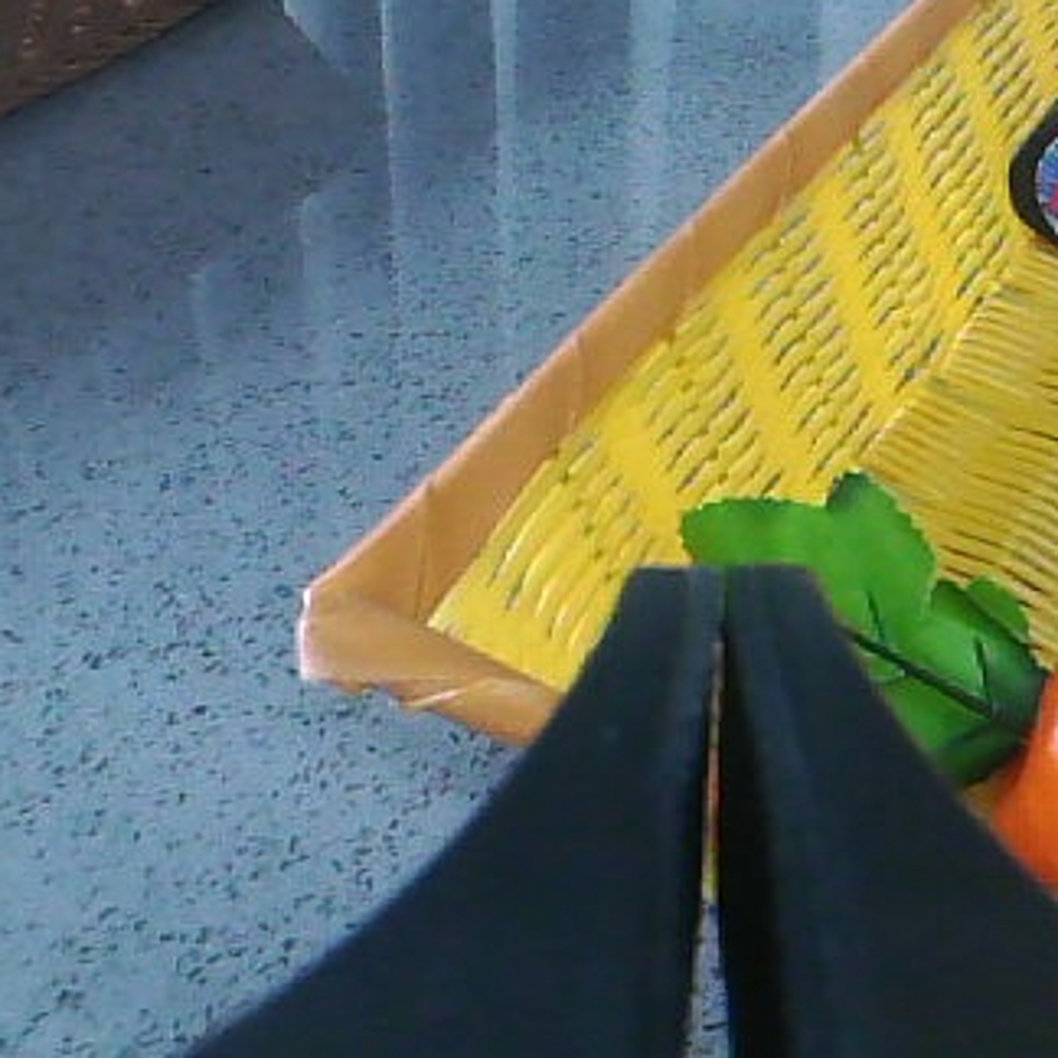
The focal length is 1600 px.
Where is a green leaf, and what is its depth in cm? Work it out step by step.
Position in the image: (942, 641)
Edges: (765, 501), (1028, 726)
Apparent span = √((1028 - 765)² + (726 - 501)²) = 346 px
Physical span ≈ 5.7 cm
Distance = focal length × physical span / apparent span = 1600 × 5.7 / 346 = 26.4 cm
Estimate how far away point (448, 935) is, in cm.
6.8
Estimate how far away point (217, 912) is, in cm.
27.2
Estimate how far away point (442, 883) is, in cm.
7.3
